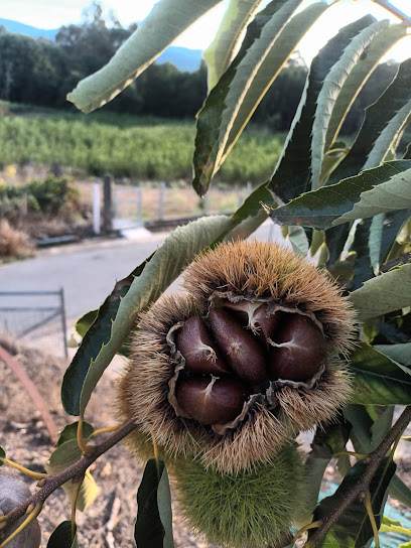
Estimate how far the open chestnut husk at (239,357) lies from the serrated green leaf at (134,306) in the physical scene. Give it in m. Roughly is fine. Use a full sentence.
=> In the real scene, the serrated green leaf at (134,306) and the open chestnut husk at (239,357) are separated by 0.05 metres, point to point.
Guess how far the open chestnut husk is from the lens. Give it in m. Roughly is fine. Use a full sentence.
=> The z-distance from the camera to the open chestnut husk is 0.28 metres.
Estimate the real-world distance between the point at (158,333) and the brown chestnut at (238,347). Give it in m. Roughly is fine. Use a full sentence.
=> Measured in 3D, the distance from the point at (158,333) to the brown chestnut at (238,347) is 0.03 metres.
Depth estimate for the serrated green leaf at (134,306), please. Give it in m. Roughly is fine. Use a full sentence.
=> The depth at the serrated green leaf at (134,306) is 0.30 metres.
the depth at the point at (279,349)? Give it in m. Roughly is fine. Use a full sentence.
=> From where the picture was taken, the point at (279,349) is about 0.28 metres away.
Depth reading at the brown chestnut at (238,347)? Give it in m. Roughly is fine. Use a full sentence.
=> The brown chestnut at (238,347) sits 0.28 metres from the camera.
